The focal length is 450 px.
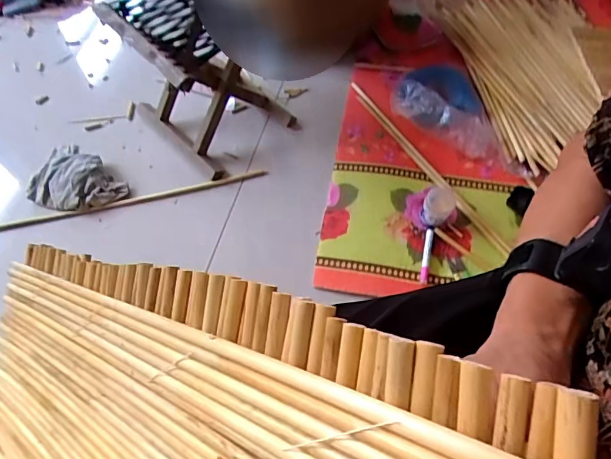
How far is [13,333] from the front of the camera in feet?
1.409

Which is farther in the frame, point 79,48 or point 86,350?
point 79,48

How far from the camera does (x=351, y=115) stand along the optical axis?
0.937 metres

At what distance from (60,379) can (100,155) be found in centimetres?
66.2

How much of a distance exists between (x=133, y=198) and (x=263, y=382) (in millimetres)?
755

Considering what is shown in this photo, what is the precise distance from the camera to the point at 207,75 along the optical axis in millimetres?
793

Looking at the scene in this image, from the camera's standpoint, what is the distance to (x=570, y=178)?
0.349 m

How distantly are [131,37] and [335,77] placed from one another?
457mm

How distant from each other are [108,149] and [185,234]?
0.234 metres

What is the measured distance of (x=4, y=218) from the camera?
2.798 feet

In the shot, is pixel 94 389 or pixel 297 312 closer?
pixel 297 312

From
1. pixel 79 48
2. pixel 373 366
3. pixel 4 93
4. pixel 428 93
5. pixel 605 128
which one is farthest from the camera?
pixel 79 48

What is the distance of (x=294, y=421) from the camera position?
17.7 centimetres

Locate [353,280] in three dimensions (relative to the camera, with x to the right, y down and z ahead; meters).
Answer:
(0.082, 0.087, 0.773)

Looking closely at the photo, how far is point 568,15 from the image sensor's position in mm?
1052

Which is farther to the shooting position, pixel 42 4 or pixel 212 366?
pixel 42 4

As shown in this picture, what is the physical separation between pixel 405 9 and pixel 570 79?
45.8 centimetres

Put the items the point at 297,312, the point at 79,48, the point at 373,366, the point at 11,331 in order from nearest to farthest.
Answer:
the point at 373,366 → the point at 297,312 → the point at 11,331 → the point at 79,48

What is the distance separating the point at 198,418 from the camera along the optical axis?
0.220m

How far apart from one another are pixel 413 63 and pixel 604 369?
91.6cm

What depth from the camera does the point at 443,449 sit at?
13.5 cm

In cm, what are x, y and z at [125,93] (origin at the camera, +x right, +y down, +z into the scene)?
(-40.9, -30.9, 102.9)

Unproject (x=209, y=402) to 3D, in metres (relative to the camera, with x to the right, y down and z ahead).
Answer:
(-0.046, 0.082, 0.216)
